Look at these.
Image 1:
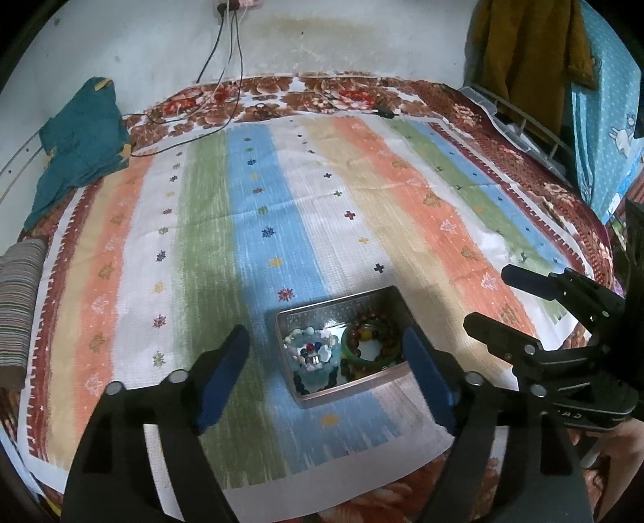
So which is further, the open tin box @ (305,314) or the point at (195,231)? point at (195,231)
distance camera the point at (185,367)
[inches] 9.7
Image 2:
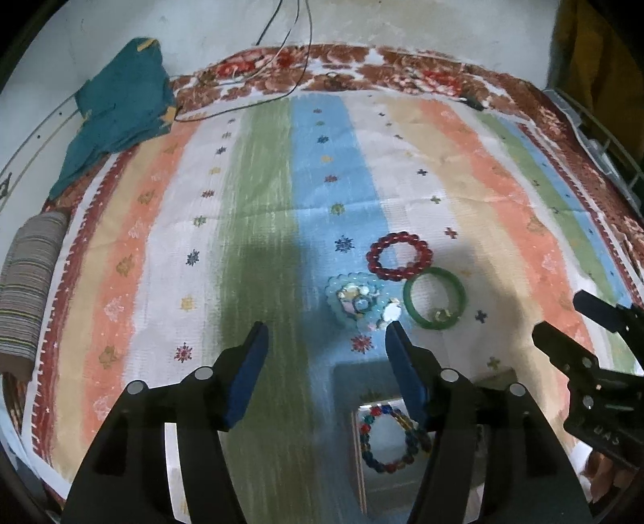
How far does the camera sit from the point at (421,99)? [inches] 20.5
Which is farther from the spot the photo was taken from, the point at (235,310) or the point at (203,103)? point at (203,103)
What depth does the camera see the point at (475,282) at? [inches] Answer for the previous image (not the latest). 14.2
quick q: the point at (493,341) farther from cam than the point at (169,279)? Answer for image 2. no
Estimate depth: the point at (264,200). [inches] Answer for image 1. 17.1
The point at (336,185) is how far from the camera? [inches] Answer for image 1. 18.5
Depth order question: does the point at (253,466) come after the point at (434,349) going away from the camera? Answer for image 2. no
